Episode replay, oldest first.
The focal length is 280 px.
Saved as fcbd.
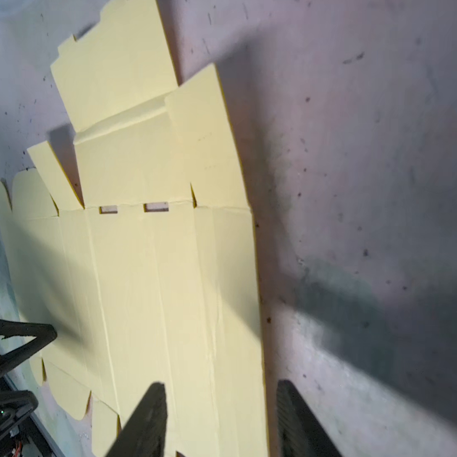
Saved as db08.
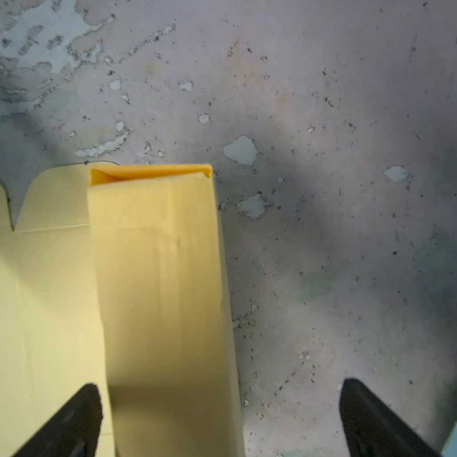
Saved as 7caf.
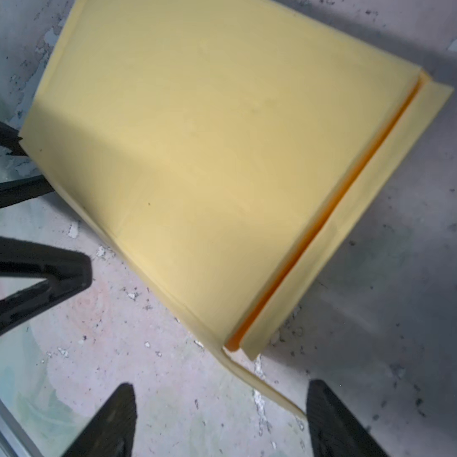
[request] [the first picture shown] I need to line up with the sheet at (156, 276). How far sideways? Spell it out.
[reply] left by three centimetres
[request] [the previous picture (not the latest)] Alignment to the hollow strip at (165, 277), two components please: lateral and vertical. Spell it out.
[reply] left by one centimetre and up by four centimetres
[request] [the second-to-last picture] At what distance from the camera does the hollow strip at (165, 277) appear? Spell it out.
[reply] nine centimetres
